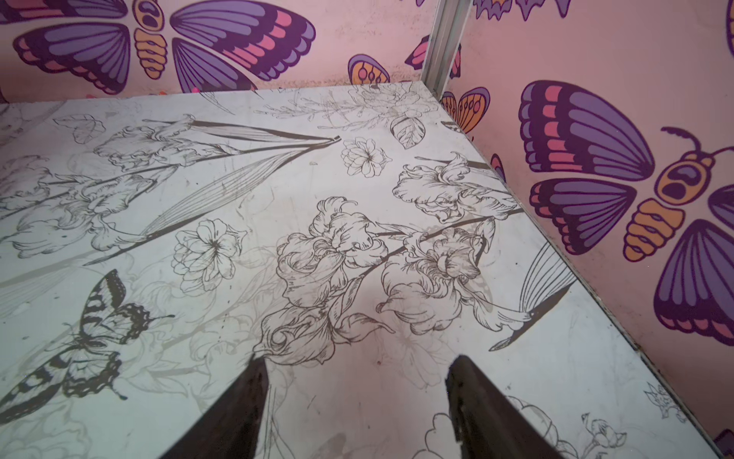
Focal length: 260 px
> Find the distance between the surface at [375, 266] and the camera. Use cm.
21.3 centimetres.
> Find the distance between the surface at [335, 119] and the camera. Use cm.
32.8 centimetres.
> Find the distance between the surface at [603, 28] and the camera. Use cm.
21.4 centimetres.
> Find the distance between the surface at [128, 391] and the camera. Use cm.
15.0 centimetres.
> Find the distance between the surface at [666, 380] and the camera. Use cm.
19.8 centimetres.
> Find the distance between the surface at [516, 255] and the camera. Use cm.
23.5 centimetres.
